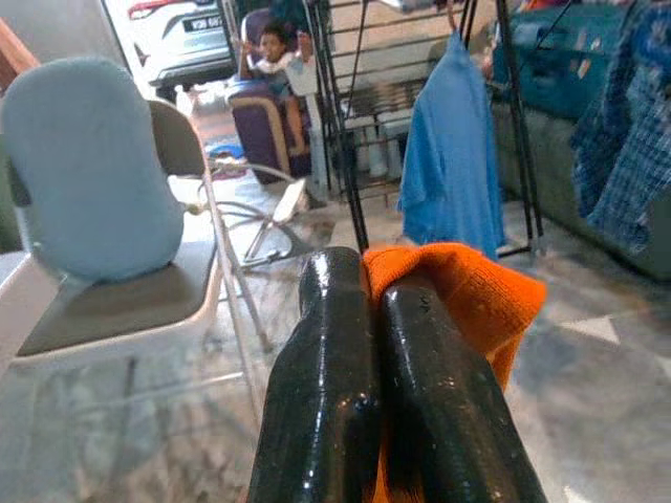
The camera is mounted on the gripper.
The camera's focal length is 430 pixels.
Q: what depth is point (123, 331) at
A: Estimated at 73.9 cm.
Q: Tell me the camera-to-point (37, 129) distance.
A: That's 83.4 cm.
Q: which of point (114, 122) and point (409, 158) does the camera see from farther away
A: That would be point (114, 122).
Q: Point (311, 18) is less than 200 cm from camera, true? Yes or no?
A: Yes.
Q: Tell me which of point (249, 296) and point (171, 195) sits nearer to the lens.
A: Point (171, 195).
